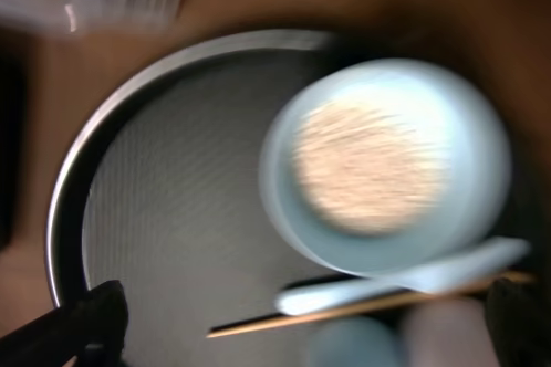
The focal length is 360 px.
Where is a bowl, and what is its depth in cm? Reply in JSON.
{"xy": [412, 81], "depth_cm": 20.4}
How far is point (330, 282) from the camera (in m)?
0.269
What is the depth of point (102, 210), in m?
0.266
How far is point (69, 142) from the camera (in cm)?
25.7
